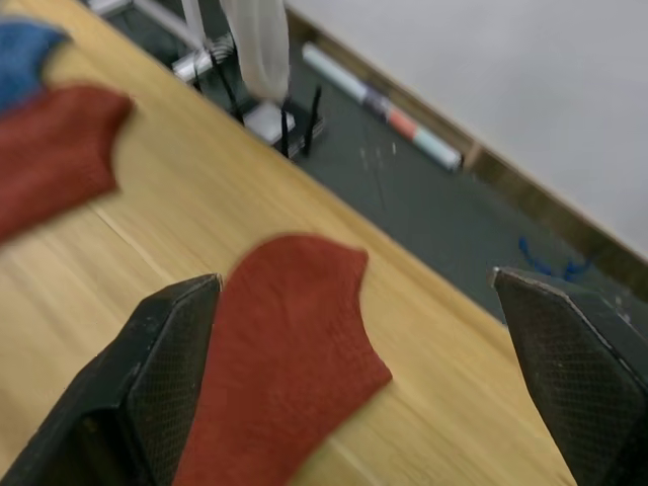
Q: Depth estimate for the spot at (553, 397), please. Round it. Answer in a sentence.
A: From the lens, the spot at (553, 397) is about 8 cm away.
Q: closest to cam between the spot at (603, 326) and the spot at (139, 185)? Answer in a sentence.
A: Looking at the spot at (603, 326) and the spot at (139, 185), the camera sits closer to the spot at (603, 326).
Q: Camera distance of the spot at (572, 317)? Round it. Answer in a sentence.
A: By my estimate, the spot at (572, 317) is 7 cm from the camera.
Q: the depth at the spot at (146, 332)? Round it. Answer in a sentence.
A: The spot at (146, 332) lies at roughly 7 cm from the camera.
